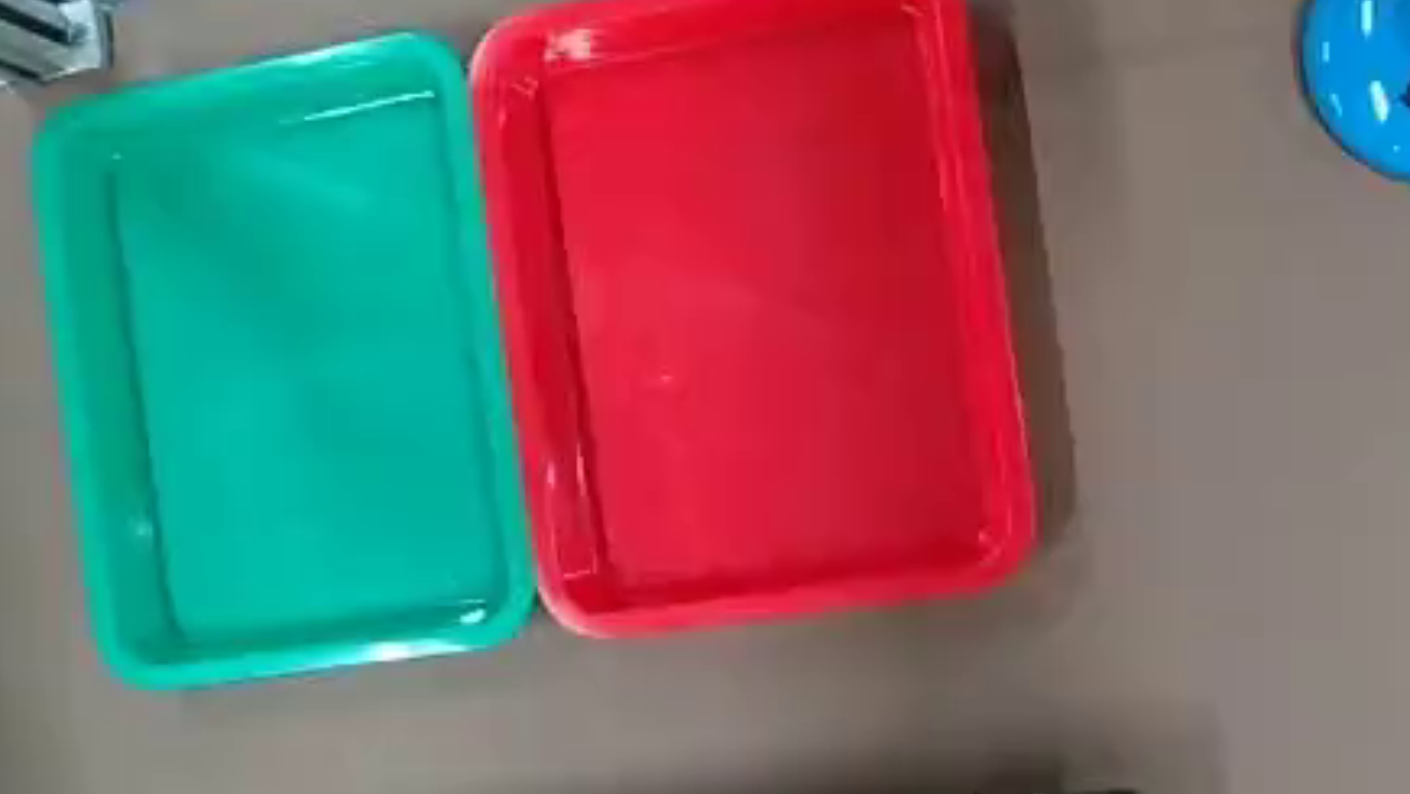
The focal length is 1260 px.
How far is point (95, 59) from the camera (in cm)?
71.7
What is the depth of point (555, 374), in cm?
67.5
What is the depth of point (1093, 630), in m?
0.653
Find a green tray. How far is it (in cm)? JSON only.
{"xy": [296, 484], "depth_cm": 70.9}
